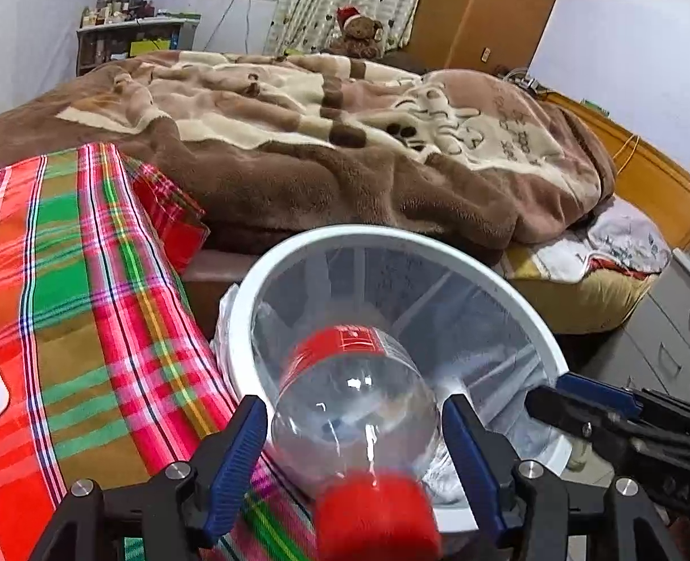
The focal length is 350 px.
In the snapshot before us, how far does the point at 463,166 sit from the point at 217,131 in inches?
18.24

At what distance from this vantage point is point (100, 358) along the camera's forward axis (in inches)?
5.85

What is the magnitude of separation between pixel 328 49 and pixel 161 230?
2.28 meters

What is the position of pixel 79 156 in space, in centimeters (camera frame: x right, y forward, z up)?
(-30.7, 30.3, 15.1)

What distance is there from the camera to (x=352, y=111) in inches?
32.65

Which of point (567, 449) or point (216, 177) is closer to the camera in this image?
point (567, 449)

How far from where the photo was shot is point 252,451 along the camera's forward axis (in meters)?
0.09

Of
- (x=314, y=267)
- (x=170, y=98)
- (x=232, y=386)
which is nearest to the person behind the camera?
(x=232, y=386)

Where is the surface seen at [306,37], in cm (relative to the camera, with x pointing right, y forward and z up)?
(-27.7, 198.5, 167.6)

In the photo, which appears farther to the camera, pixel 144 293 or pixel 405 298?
pixel 405 298

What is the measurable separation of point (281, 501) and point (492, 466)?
0.10 m

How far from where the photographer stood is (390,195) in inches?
20.58

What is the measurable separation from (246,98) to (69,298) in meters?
0.66

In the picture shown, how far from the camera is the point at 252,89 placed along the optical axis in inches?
28.93

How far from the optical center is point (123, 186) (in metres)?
0.28

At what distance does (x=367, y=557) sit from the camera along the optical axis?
0.07m

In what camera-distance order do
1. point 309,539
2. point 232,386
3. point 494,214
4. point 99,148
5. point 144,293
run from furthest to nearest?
point 494,214
point 99,148
point 144,293
point 232,386
point 309,539

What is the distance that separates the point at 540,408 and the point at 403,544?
0.11 meters

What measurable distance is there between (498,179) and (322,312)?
0.58 m

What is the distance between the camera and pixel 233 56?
1.05 metres

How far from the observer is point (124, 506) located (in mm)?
56

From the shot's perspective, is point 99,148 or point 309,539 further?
point 99,148

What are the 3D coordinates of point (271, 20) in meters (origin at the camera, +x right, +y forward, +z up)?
(-0.512, 1.882, 1.789)
